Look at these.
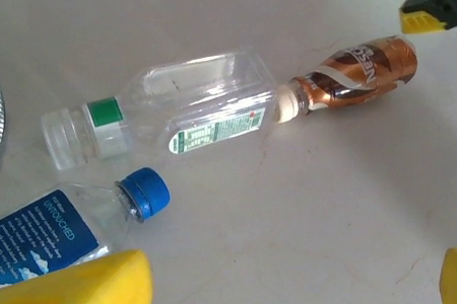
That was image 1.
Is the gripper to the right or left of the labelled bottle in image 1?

left

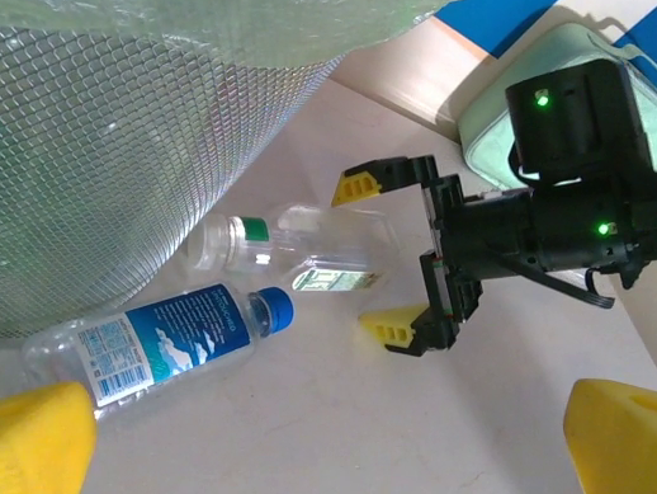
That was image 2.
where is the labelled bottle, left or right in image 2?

left

